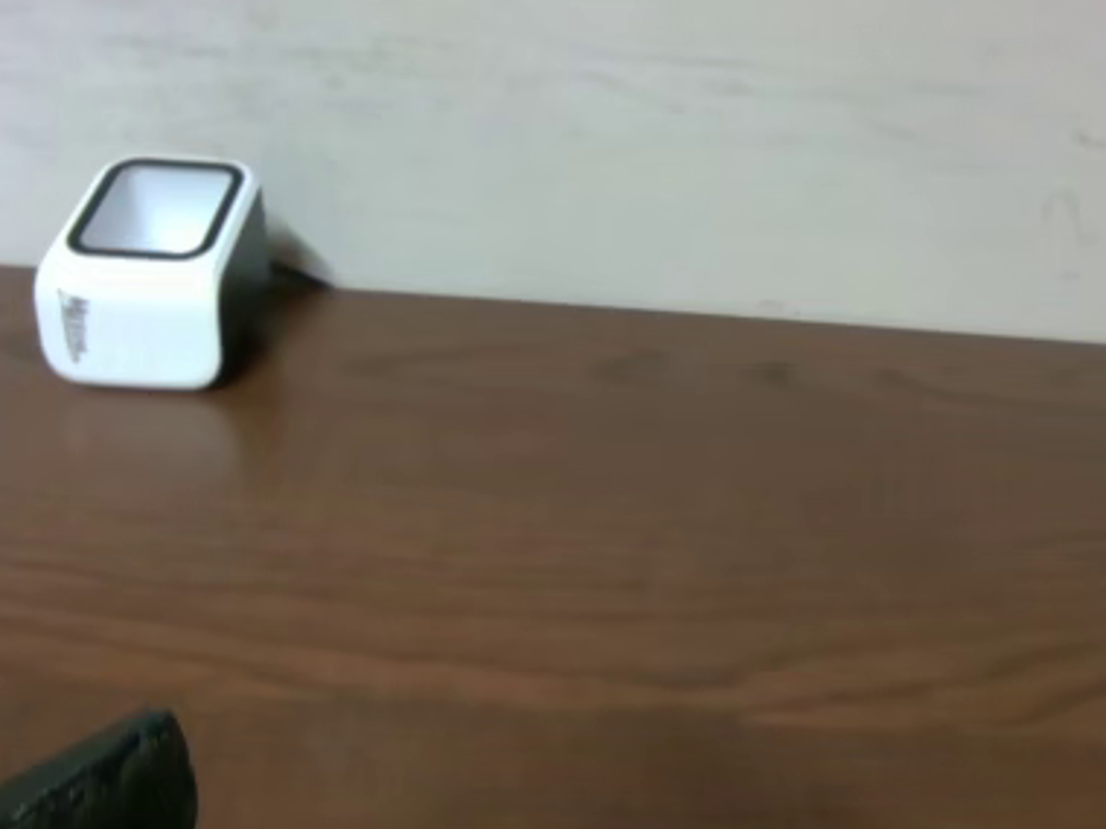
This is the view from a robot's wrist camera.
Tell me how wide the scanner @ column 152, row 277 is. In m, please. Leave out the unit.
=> 0.115
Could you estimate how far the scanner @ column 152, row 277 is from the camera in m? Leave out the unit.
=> 0.458
